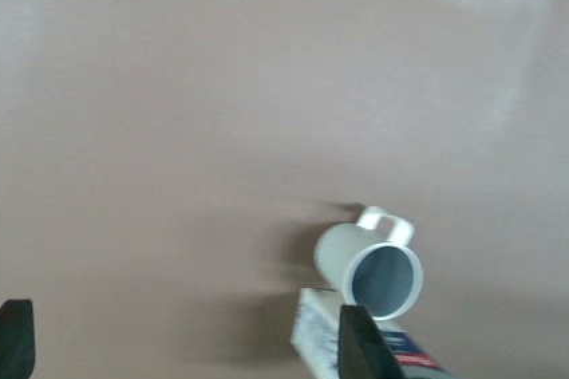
does the tool need to go right to center on the milk seen at [323, 339]
(Y/N) Y
For this image, determine the depth of the milk seen at [323, 339]. I need it in centimeters. Roughly is fine. 56 centimeters
Operator here: in the gripper camera, should I jog up or down to aim at the milk seen at [323, 339]? Down
